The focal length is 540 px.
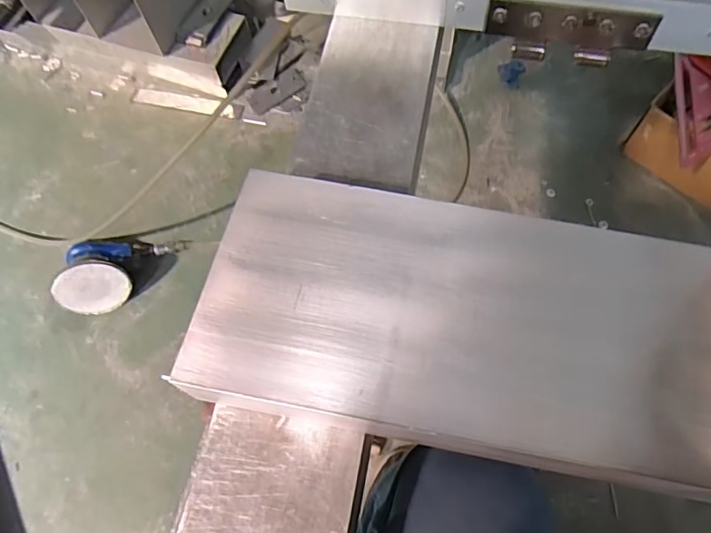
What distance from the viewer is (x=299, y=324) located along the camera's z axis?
32.8cm

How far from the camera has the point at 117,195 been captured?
1.085 metres

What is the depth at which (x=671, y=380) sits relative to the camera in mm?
302

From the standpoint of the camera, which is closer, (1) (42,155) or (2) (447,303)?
(2) (447,303)

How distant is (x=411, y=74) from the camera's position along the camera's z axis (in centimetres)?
47.4

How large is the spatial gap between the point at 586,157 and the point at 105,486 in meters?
1.037

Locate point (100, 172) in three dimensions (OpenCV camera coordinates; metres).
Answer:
(-0.499, -0.185, 1.117)

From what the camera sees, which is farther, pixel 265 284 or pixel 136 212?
pixel 136 212

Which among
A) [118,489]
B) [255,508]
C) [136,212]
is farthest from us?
[136,212]

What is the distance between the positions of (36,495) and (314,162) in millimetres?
733

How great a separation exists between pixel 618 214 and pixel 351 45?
0.735 m

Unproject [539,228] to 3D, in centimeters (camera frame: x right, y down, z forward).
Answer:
(12.3, -2.5, 34.8)

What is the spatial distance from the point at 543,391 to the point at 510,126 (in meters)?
0.916

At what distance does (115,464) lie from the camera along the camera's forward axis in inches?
34.12

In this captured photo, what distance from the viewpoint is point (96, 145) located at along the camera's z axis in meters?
1.149

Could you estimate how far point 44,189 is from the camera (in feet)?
3.650

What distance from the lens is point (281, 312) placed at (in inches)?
13.06

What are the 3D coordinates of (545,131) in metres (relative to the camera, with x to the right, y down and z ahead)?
(0.402, -0.285, 1.106)

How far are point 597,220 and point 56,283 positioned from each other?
0.964m

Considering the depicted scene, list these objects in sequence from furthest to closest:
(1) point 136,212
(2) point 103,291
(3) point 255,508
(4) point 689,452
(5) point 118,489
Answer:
1. (1) point 136,212
2. (2) point 103,291
3. (5) point 118,489
4. (3) point 255,508
5. (4) point 689,452

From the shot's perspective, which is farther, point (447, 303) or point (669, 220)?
point (669, 220)

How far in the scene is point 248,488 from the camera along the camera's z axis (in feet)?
1.107

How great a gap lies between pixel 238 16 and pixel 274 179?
93.0 cm
